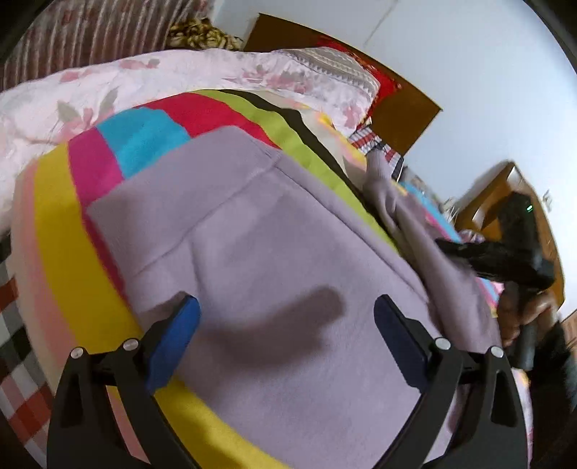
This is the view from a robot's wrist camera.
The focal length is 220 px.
(1) Find the distance between pixel column 382, row 366 and the camera.
(A) 6 centimetres (B) 11 centimetres (C) 22 centimetres
Solution: B
(2) Between pixel column 183, row 82 and pixel column 443, row 286, which is at greater depth?
(A) pixel column 183, row 82 (B) pixel column 443, row 286
Solution: A
(3) Less than 200 centimetres between the lens and pixel column 418, row 165?
(A) Yes (B) No
Solution: A
(4) How far is pixel column 320, row 361 from me, looking through this camera?
(A) 7 centimetres (B) 16 centimetres (C) 11 centimetres
Solution: C
(5) depth of pixel column 264, row 193
(A) 23 centimetres (B) 35 centimetres (C) 10 centimetres (D) 15 centimetres
Solution: D
(6) How far is pixel column 328, row 321 from where the picture was taken?
(A) 12 centimetres (B) 29 centimetres (C) 18 centimetres
Solution: A
(7) From pixel column 443, row 286, how far is pixel column 382, row 366?
(A) 19 centimetres (B) 10 centimetres
Solution: B
